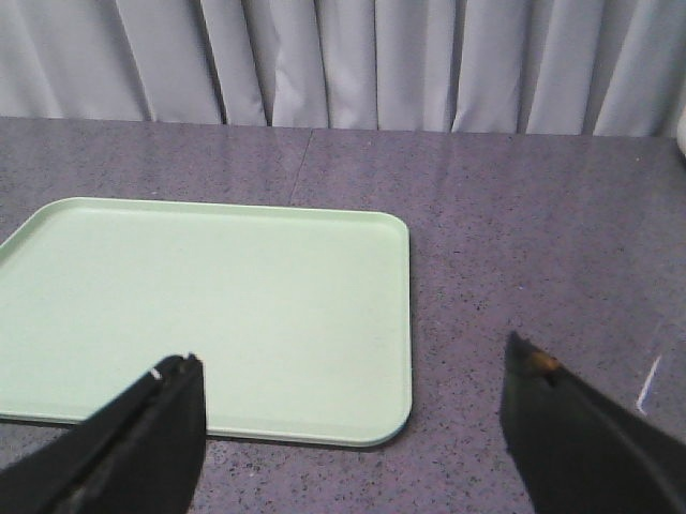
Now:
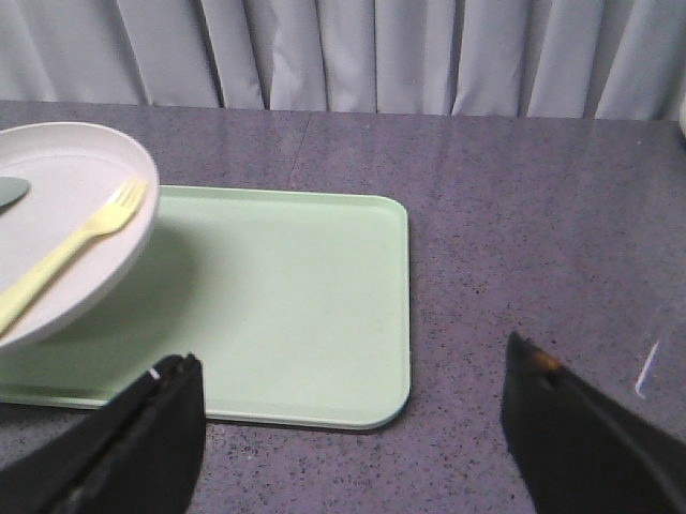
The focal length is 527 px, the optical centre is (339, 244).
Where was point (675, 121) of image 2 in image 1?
[673, 138]
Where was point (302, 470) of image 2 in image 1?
[304, 487]
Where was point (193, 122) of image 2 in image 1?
[196, 138]
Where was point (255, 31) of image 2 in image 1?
[258, 50]
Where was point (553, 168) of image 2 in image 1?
[553, 184]
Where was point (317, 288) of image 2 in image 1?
[319, 304]
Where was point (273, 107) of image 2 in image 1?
[276, 124]
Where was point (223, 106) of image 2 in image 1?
[226, 123]
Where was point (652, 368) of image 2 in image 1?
[652, 385]
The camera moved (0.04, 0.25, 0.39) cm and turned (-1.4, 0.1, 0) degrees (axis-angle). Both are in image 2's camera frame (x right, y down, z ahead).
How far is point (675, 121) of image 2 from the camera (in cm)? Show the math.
Same point in image 1: (673, 138)
Lens distortion: small
Without the rotation = (673, 138) rotated by (1.4, -0.1, 0) degrees = (673, 125)
Disparity in y = 125 - 121 = 4 px, too small to triangulate
Depth by eye ≈ 69.7 cm
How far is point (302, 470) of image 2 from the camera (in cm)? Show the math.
Same point in image 1: (304, 487)
Lens distortion: small
Without the rotation = (304, 487) rotated by (1.4, -0.1, 0) degrees = (303, 472)
Disparity in y = 472 - 470 = 2 px, too small to triangulate
Depth by eye ≈ 31.6 cm
